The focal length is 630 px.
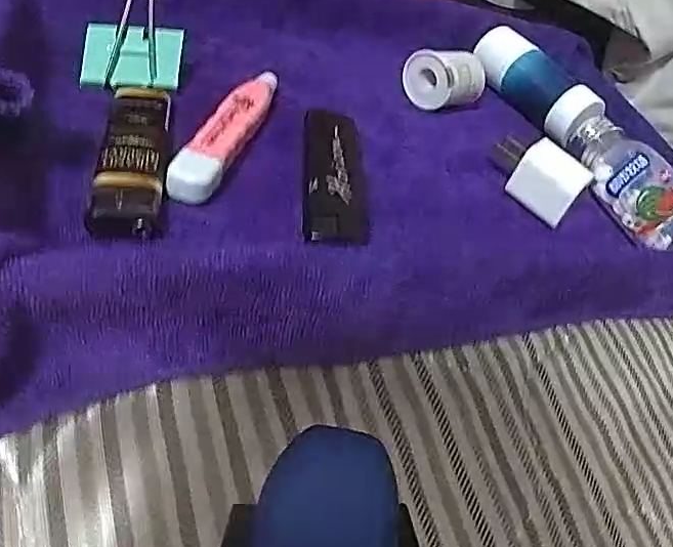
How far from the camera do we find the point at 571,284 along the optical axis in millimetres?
202

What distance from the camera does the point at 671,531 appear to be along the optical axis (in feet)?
0.582

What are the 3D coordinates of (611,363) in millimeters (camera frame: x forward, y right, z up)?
(224, 106, -32)

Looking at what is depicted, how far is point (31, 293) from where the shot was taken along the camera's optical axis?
128 mm

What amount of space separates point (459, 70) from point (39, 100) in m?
0.189

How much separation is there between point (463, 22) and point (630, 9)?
0.346ft

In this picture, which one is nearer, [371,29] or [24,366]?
[24,366]

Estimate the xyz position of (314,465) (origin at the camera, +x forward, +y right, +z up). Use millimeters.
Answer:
(98, -3, -31)

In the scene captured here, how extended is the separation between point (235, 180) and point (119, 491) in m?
0.121

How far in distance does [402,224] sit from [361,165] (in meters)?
0.028

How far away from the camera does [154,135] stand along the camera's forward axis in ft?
0.695

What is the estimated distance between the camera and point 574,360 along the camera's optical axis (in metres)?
0.218

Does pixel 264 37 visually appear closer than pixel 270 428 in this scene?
No

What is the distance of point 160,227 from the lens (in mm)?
195

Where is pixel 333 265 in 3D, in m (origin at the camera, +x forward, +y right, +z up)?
(0.161, -0.001, 0.002)

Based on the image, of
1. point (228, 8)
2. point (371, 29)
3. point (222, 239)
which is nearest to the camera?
point (222, 239)

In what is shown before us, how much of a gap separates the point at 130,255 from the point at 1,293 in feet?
0.103

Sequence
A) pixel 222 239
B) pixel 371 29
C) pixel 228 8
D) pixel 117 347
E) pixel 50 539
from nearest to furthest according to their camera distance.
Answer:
pixel 50 539
pixel 117 347
pixel 222 239
pixel 228 8
pixel 371 29

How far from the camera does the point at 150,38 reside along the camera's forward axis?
24.1 centimetres

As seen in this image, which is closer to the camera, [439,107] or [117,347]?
[117,347]

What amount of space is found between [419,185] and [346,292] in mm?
102

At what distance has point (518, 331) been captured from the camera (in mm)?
214

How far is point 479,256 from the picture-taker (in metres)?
0.182
